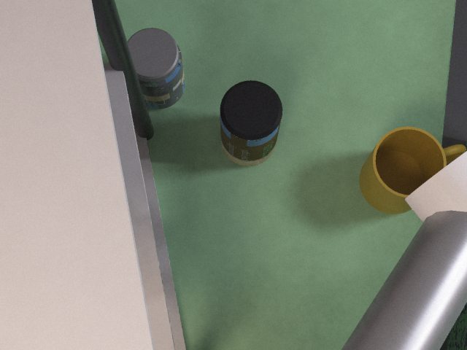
Operator: The point at [290, 92] is how far from the camera?
Robot: 100.0 centimetres.
Operator: What depth does the camera see the mug @ [403, 167] at?
Robot: 97.6 centimetres.
Operator: Is distance camera to the point at [454, 65] smaller than 300 centimetres?
Robot: Yes.
